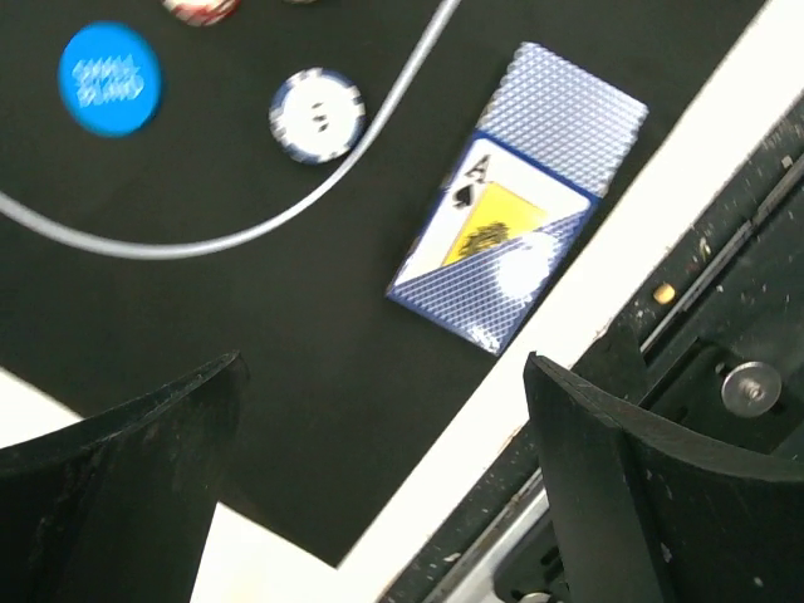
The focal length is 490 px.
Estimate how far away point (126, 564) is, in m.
0.09
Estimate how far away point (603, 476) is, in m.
0.09
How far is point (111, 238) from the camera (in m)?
0.27
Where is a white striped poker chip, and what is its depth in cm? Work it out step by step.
Location: (317, 107)
Opposite edges: (285, 148), (351, 82)
Size in the image = sqrt((351 - 285)**2 + (148 - 82)**2) = 93 px
Real size ~ 4.4 cm
Distance = focal length * real size / size in the image = 490 * 4.4 / 93 = 23.2 cm
